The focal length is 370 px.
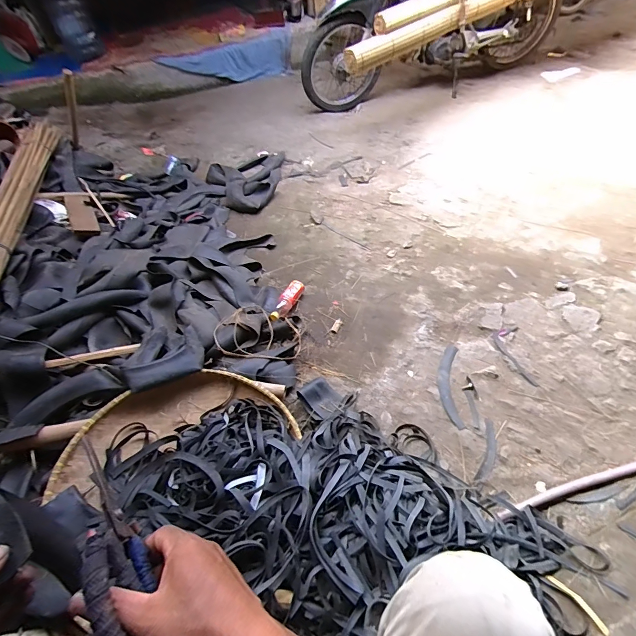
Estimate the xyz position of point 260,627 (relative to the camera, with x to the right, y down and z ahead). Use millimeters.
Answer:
(-43, 232, 279)

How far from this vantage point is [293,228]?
5.241ft

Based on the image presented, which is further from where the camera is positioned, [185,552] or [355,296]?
[355,296]

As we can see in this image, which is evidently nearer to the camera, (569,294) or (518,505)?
(518,505)

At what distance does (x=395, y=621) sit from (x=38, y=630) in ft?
2.294

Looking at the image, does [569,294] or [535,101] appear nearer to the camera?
[569,294]

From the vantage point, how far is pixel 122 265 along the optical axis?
119.6cm

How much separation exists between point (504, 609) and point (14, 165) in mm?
1753

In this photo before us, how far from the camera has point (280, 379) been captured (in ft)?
3.481

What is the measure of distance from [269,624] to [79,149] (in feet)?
6.546

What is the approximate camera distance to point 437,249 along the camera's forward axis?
144.7cm

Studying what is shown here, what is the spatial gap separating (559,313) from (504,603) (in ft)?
3.463

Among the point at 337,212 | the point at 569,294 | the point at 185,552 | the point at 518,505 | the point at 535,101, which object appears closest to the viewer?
the point at 185,552

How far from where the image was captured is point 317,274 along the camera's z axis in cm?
141.2

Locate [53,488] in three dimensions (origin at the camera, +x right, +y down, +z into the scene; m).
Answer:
(-0.543, 0.350, 0.768)

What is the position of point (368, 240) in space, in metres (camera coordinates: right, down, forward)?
(0.204, -0.315, 1.518)

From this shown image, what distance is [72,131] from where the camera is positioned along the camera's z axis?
1666 mm

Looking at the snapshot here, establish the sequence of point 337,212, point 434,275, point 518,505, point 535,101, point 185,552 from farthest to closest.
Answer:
point 535,101 → point 337,212 → point 434,275 → point 518,505 → point 185,552

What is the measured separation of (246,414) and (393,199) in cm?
122.6

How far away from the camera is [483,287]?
1287 mm

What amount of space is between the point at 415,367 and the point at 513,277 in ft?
1.705

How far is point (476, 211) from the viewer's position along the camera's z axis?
155.5 cm

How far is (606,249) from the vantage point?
1.306 m
